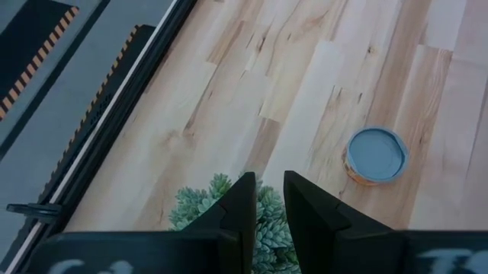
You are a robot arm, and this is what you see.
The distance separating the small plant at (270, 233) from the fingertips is 10 centimeters.
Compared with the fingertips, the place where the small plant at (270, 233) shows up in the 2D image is lower.
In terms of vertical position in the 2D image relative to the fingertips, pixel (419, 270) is further down.
